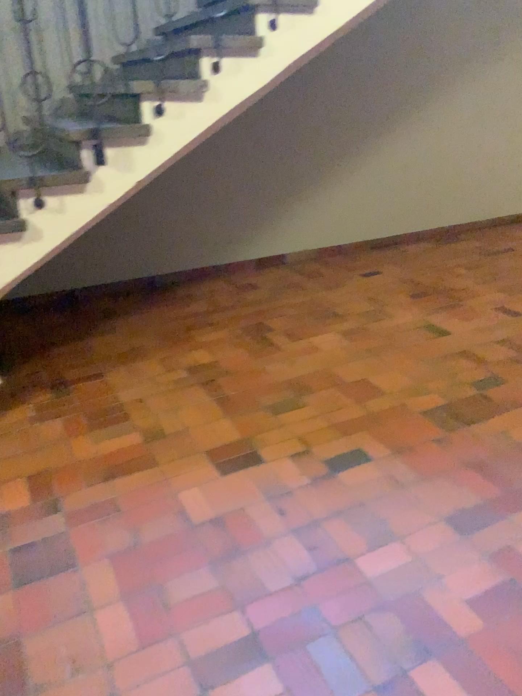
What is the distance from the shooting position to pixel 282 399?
9.55 feet

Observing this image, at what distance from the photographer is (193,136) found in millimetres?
2660

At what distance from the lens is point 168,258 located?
4.68 meters

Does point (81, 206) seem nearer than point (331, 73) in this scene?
Yes

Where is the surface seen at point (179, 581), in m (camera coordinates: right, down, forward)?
(-0.26, 0.78, 1.86)

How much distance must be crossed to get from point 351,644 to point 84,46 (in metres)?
3.76

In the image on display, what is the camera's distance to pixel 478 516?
6.86 feet

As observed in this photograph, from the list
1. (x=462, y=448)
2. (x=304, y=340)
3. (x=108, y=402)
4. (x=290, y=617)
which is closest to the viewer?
(x=290, y=617)

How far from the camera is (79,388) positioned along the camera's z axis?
3.08m

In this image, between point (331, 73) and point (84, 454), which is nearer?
point (84, 454)

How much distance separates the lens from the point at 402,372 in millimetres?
3137

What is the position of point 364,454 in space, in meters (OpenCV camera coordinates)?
(0.45, 0.49, 2.47)

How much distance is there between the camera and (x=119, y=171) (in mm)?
2561

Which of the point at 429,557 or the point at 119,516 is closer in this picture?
the point at 429,557

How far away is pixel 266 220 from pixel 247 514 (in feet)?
10.5

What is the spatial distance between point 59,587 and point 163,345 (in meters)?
1.87

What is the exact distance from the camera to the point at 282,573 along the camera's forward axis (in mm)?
1883

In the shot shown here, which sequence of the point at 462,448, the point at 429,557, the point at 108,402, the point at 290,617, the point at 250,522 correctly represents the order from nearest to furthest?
the point at 290,617 < the point at 429,557 < the point at 250,522 < the point at 462,448 < the point at 108,402

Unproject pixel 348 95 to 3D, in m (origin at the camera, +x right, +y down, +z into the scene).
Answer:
(0.72, -2.00, 4.70)

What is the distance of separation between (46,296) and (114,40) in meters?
1.83

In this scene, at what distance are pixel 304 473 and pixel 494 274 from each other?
2882 mm

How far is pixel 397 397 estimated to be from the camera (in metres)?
2.91

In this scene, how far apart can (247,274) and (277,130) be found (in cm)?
118
